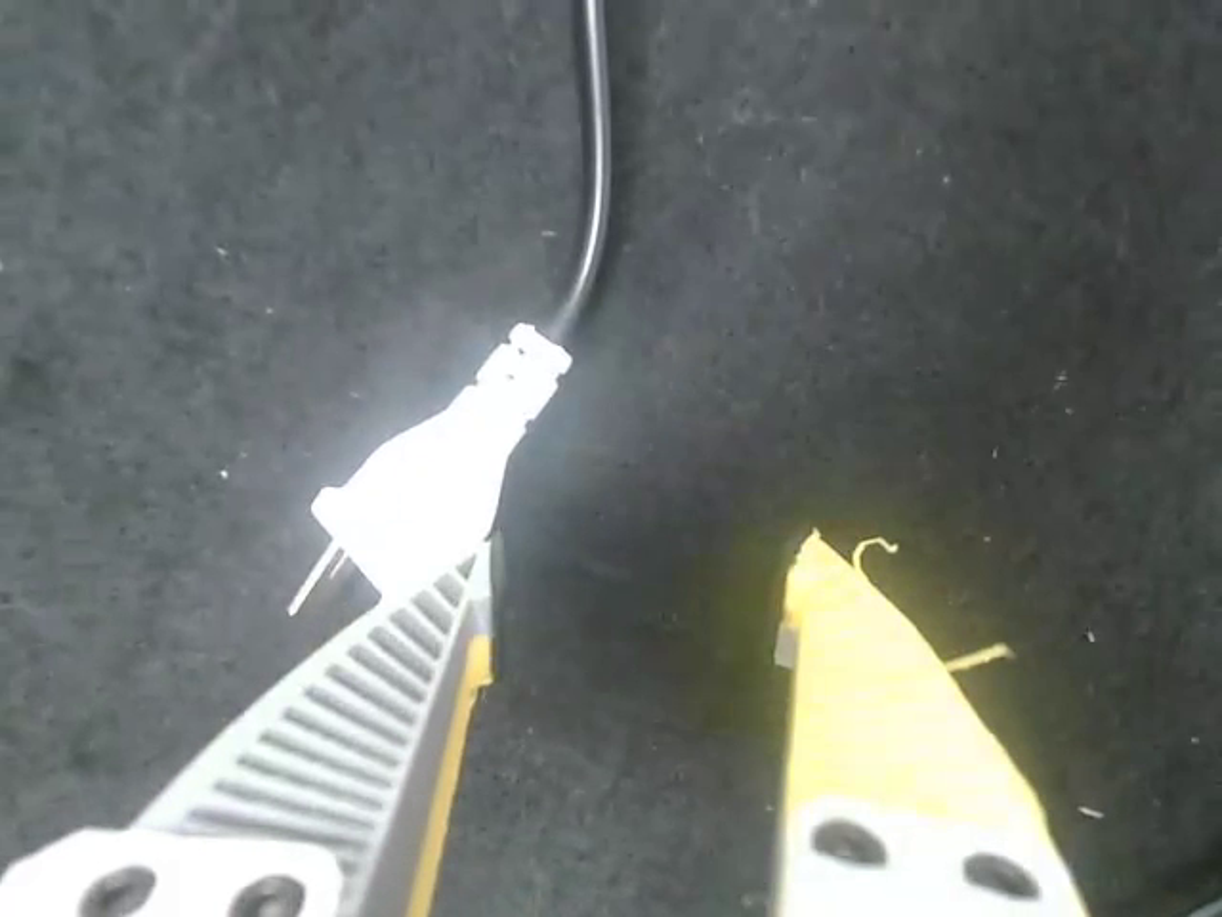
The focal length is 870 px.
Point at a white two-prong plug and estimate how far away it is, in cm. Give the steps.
Pixel: (430, 490)
Edges: (288, 611), (556, 387)
Span in the image = sqrt((556 - 288)**2 + (611 - 387)**2) = 349 px
Actual span ~ 5.3 cm
Depth = focal length * actual span / span in the image = 870 * 5.3 / 349 = 13.2 cm
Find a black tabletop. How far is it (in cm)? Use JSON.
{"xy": [917, 230], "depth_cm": 11.8}
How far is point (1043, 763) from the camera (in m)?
0.143
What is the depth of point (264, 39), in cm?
10.8
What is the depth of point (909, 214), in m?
0.118
